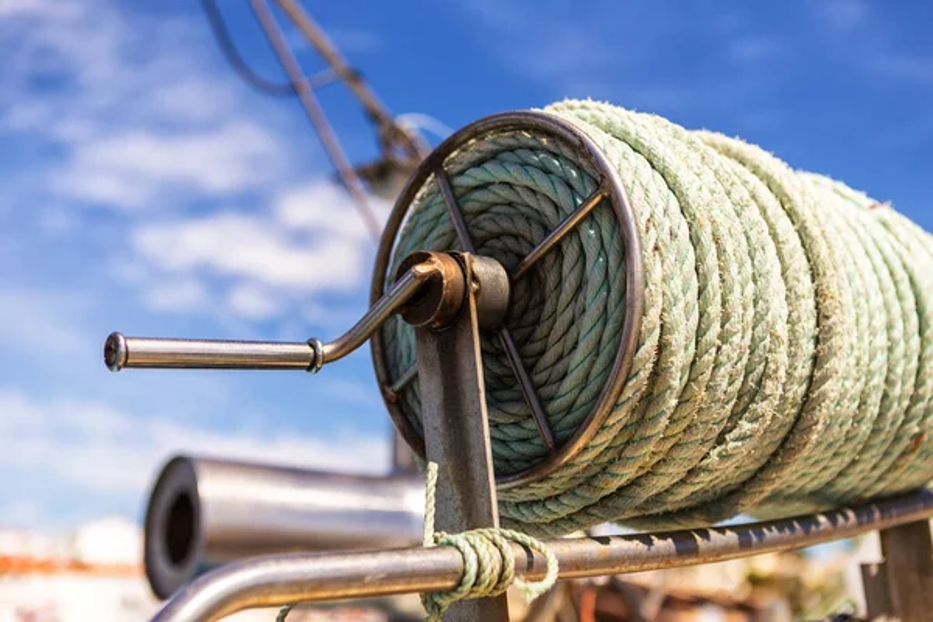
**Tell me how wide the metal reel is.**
0.40 meters.

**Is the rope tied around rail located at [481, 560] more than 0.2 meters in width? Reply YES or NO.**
NO.

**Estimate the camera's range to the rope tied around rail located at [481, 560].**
1.44 meters.

